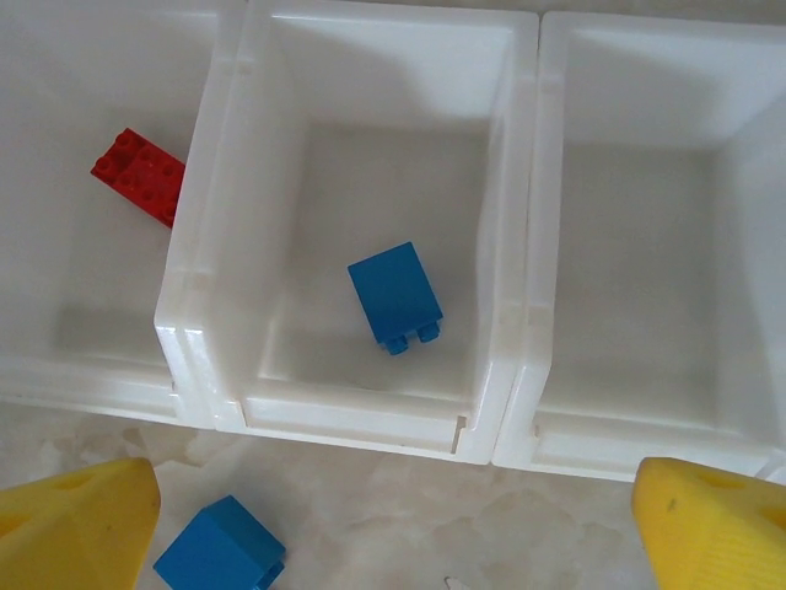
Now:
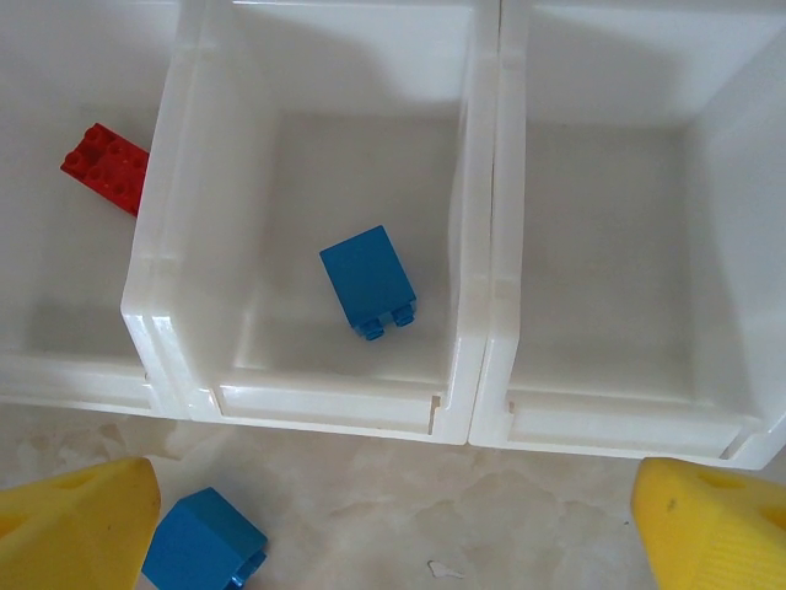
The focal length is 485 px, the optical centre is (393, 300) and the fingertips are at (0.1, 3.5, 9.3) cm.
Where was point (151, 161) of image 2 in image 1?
[187, 174]
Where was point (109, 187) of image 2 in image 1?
[138, 193]
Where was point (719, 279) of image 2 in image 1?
[746, 307]
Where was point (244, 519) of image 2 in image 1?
[263, 529]
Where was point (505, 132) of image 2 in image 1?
[541, 156]
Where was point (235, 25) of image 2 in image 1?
[272, 38]
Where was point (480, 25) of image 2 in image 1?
[519, 47]
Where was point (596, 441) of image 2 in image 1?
[619, 467]
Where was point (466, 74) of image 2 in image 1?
[500, 93]
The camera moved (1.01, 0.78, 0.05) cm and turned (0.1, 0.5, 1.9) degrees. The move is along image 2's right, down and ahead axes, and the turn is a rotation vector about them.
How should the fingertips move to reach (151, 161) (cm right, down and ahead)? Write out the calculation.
Same point in image 1: (187, 174)
Lens distortion: small
Corrected for the turn = (187, 174) rotated by (-0.1, -0.5, -1.9) degrees = (178, 181)
Parallax in x = 178 - 151 = 27 px
Pixels from centre = 178 - 393 = -215 px
Depth = (focal length × move right - pixels from centre × move ahead) / parallax = (485 × 1.01 - (-215) × 0.05) / 27 = (489.85 - (-10.75)) / 27 = 500.6 / 27 = 18.5 cm
Right of the camera = (x - centre x) × depth / focal length = (151 - 393) × 18.5 / 485 = -9.2 cm
Down from the camera = (y - centre y) × depth / focal length = (161 - 300) × 18.5 / 485 = -5.3 cm
From the fingertips = (right, down, depth) - fingertips = (-9.2, -5.3, 18.5) - (0.1, 3.5, 9.3) = (-9.3, -8.8, 9.2) cm
Would closing now pinch that exact spot? no
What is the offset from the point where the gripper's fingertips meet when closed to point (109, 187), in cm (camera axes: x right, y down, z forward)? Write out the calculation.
Same point in image 1: (138, 193)
Lens distortion: small
Corrected for the turn = (138, 193) rotated by (-0.1, -0.5, -1.9) degrees = (129, 202)
Parallax in x = 129 - 109 = 20 px
Pixels from centre = 129 - 393 = -264 px
Depth = (focal length × move right - pixels from centre × move ahead) / parallax = (485 × 1.01 - (-264) × 0.05) / 20 = (489.85 - (-13.2)) / 20 = 503.05 / 20 = 25.2 cm
Right of the camera = (x - centre x) × depth / focal length = (109 - 393) × 25.2 / 485 = -14.8 cm
Down from the camera = (y - centre y) × depth / focal length = (187 - 300) × 25.2 / 485 = -5.9 cm
From the fingertips = (right, down, depth) - fingertips = (-14.8, -5.9, 25.2) - (0.1, 3.5, 9.3) = (-14.9, -9.4, 15.9) cm
Would closing now pinch that exact spot? no
